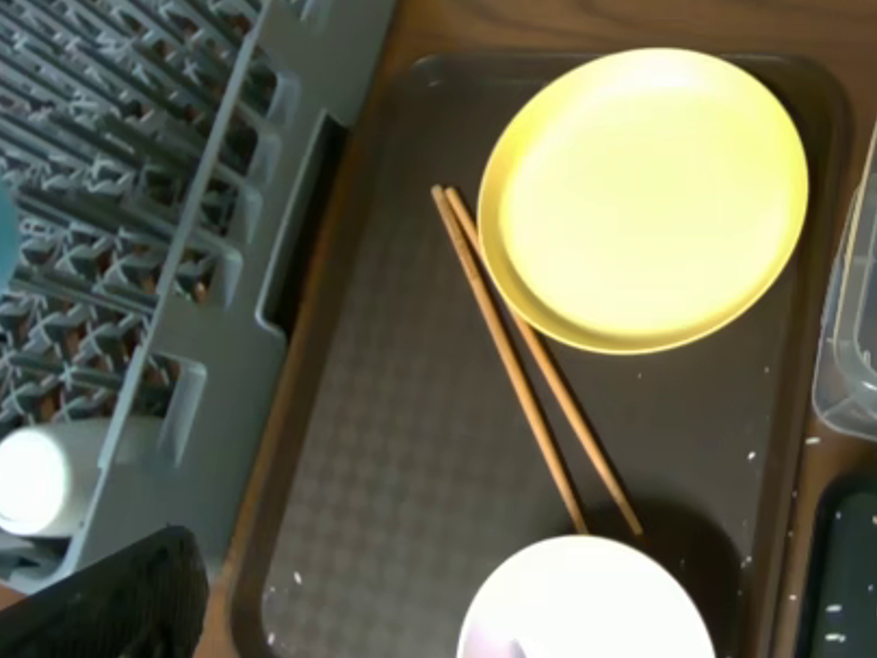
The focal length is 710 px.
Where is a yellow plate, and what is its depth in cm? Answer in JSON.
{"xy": [646, 195], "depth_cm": 41.0}
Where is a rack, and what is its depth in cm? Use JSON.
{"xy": [139, 143], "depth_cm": 51.9}
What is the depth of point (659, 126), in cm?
41.8
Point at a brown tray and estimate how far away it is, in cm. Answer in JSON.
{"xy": [375, 446], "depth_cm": 42.3}
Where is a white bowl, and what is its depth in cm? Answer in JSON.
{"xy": [592, 641], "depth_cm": 34.5}
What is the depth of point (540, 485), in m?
0.386
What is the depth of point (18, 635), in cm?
6.9
